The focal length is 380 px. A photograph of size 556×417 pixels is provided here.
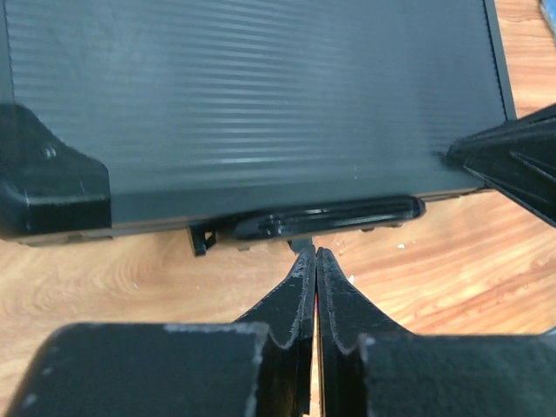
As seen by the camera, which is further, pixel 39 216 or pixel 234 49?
pixel 234 49

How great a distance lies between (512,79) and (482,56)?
21.6 cm

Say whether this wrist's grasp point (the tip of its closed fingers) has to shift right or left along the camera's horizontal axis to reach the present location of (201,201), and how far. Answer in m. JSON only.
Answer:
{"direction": "left", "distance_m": 0.050}

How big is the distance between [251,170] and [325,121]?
0.169 feet

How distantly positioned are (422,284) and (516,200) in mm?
146

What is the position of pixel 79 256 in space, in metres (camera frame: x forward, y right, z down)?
(0.242, -0.120, 0.029)

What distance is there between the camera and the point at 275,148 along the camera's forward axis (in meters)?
0.189

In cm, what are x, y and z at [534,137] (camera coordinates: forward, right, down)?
(18.3, 13.5, -3.8)

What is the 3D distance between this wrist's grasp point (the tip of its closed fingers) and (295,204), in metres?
0.049

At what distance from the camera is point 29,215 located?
5.85 inches

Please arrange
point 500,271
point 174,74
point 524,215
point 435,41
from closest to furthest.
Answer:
point 174,74
point 435,41
point 500,271
point 524,215

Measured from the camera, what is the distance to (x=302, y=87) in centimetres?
20.0

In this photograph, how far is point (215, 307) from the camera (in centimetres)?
26.6

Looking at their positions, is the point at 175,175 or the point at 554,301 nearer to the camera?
the point at 175,175

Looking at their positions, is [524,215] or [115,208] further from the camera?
[524,215]

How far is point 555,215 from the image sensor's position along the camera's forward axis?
0.198 m

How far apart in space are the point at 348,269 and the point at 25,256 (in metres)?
0.219

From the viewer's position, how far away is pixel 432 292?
13.22 inches

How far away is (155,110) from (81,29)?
43mm

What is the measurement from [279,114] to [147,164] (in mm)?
68

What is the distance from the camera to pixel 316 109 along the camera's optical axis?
200 mm

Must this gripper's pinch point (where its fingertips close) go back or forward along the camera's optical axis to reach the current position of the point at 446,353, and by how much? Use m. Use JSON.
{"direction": "back", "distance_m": 0.117}

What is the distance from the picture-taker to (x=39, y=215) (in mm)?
150

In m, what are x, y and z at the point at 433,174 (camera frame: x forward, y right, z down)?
(0.226, 0.097, -0.022)

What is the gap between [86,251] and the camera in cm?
24.3

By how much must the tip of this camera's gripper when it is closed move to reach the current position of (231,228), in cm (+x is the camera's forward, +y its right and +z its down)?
(4.6, -3.9, -0.9)

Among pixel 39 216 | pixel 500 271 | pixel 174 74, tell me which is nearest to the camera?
pixel 39 216
